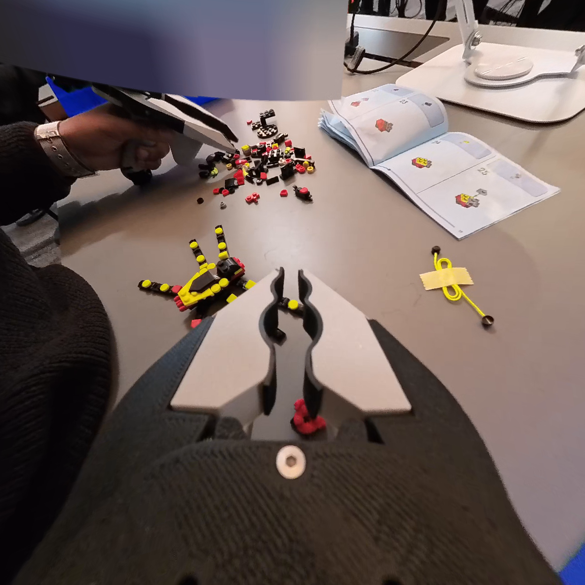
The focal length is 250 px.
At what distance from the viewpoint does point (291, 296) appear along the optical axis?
0.210 meters

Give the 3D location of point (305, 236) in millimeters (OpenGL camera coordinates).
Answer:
(13, 56, -244)

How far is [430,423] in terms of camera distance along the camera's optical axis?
2.39 inches

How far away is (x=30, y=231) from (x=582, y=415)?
2.657m

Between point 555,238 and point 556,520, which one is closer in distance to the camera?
point 556,520

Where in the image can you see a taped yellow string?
(446, 278)

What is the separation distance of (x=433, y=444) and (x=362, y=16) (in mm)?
881

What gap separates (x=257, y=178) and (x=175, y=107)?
0.118 meters

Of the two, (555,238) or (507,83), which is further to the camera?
(507,83)

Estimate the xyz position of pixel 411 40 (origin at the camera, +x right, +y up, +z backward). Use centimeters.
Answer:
(21.8, 46.4, -45.2)

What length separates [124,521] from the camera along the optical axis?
42 millimetres

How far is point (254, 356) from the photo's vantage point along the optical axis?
0.078 meters

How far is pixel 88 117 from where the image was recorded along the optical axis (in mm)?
277

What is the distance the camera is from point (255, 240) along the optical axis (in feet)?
0.834

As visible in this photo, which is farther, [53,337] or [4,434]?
[53,337]

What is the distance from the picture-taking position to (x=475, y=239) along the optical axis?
0.205 metres

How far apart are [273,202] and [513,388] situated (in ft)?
0.850

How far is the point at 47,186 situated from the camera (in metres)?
0.299
